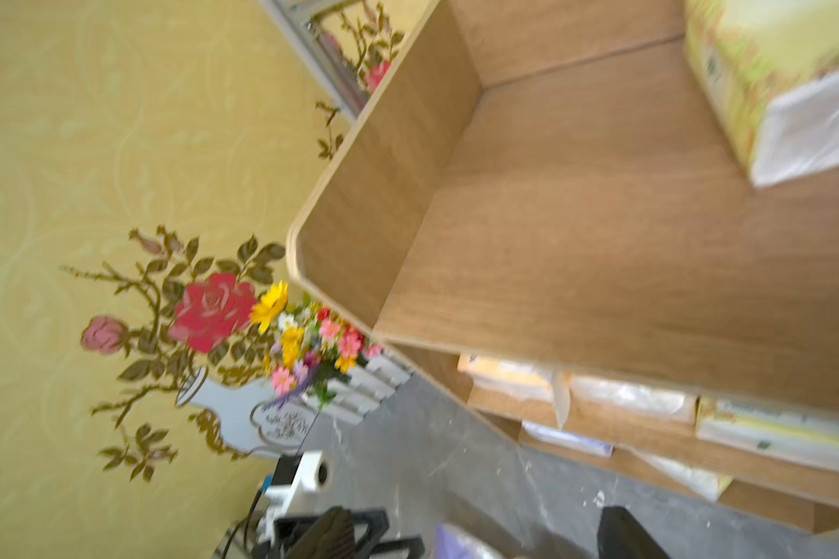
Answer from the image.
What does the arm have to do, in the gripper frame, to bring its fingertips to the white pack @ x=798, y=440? Right: 7.5 inches, down: 2.8 inches, forward: 4.0 inches
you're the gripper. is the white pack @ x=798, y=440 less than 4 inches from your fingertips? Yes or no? No
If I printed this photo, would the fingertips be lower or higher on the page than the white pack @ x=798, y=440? Lower
